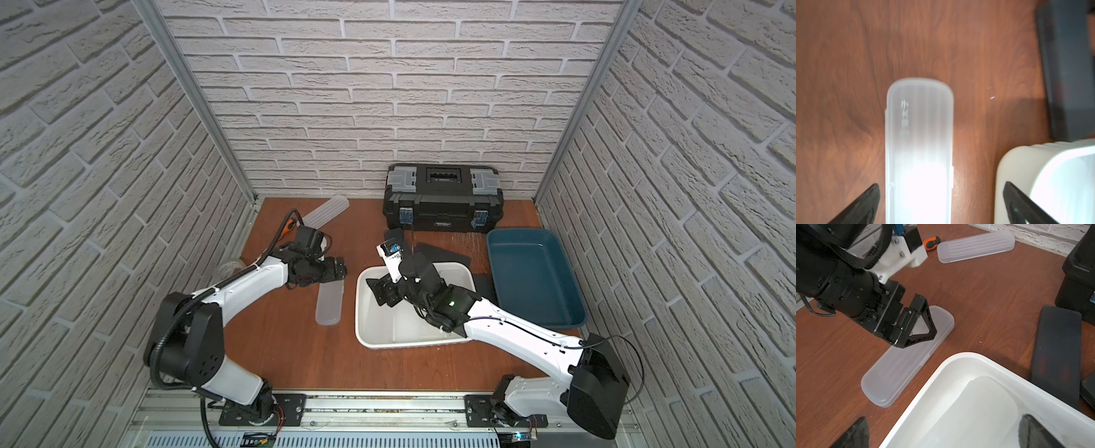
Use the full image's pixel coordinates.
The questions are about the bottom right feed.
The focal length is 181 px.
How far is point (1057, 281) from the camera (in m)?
0.426
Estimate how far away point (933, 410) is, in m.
0.277
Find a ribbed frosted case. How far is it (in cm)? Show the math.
Position in the image: (976, 246)
Edge pixels: (937, 254), (1015, 238)
Apparent size = sqrt((1015 - 937)**2 + (254 - 238)**2) = 80 px
True size ~ 22.5 cm
Distance from the camera = focal length * true size / apparent size = 181 * 22.5 / 80 = 50.9 cm
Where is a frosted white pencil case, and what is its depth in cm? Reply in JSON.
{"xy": [906, 358], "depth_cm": 36.2}
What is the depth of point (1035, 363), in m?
0.303
